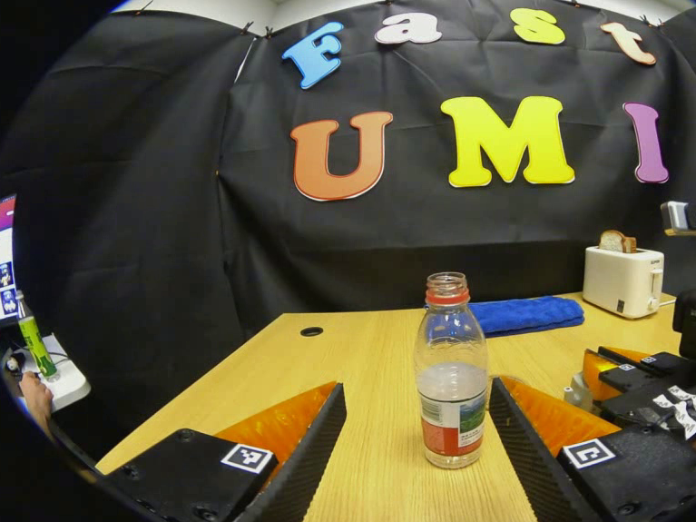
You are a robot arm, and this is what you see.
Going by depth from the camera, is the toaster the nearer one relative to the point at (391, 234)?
Yep
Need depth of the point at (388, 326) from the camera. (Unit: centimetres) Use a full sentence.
From the lens, the point at (388, 326) is about 60.9 centimetres away.
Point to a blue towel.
(526, 314)
